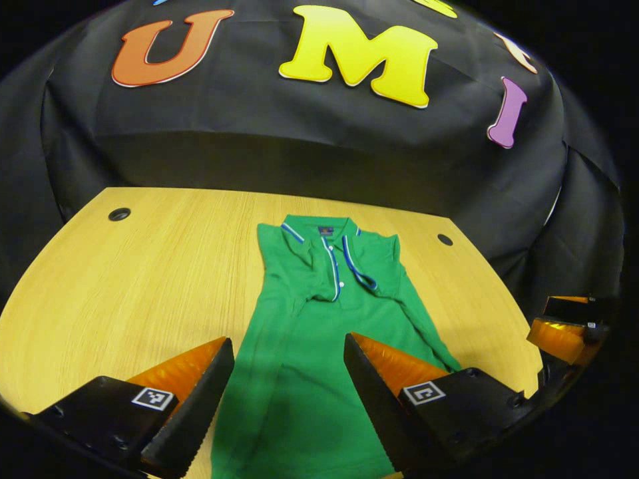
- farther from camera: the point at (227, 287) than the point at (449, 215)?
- no
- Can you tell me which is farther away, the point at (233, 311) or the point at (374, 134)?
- the point at (374, 134)
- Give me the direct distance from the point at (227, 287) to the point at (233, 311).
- 0.044 m
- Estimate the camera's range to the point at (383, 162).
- 0.445 m
